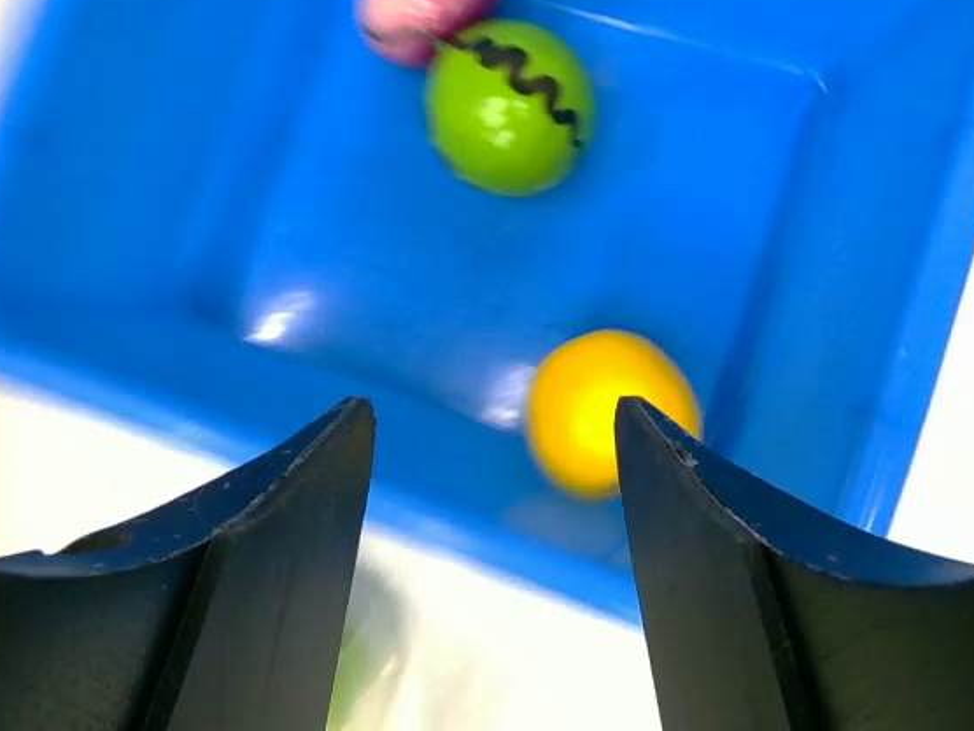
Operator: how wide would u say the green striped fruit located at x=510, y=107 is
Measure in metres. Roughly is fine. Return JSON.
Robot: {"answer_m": 0.08}
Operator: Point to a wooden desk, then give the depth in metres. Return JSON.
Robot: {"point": null, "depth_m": null}
